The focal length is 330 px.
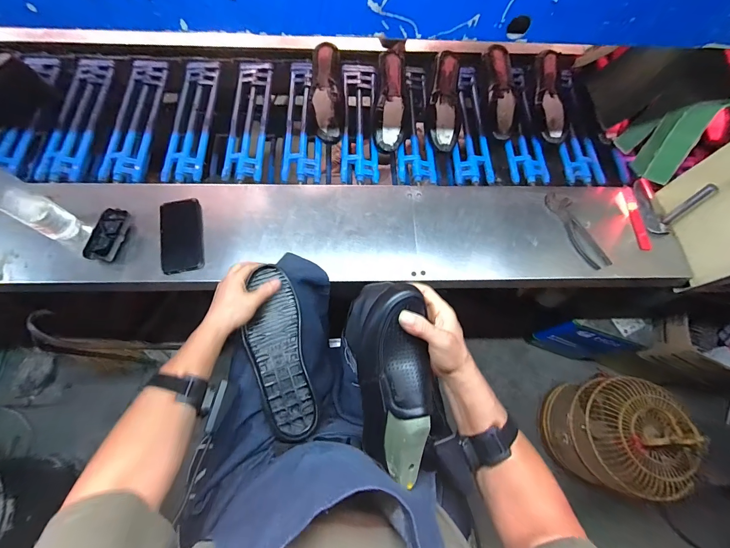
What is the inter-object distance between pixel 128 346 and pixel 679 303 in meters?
1.78

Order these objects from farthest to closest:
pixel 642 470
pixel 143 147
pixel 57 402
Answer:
pixel 57 402, pixel 642 470, pixel 143 147

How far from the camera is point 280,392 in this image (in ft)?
1.69

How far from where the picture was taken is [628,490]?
97.2 centimetres

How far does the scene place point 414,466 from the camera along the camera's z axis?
413 mm

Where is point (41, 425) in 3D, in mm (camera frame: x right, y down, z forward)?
(-1254, 589, 1268)

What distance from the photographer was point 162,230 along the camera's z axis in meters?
0.68

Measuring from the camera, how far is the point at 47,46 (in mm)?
927

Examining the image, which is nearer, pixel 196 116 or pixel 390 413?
pixel 390 413

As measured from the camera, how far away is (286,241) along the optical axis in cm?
70.5

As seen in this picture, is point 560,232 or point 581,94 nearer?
point 560,232

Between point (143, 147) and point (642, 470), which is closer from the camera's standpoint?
point (143, 147)

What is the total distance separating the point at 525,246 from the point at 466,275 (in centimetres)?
16.3

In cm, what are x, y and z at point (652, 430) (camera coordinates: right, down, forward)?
(88.4, 48.3, 100.6)

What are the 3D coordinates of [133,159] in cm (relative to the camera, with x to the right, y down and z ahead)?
(-57.1, -28.3, 80.8)

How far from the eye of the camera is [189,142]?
0.83 metres

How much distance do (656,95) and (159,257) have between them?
115.5cm

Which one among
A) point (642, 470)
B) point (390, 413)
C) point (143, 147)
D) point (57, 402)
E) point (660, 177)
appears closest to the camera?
point (390, 413)

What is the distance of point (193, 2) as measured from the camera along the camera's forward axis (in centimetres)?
38.4

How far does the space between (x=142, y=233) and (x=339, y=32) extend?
1.837 feet

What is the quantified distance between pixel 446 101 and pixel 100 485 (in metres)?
0.94

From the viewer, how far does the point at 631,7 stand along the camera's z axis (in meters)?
0.40

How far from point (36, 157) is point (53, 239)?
0.30 meters
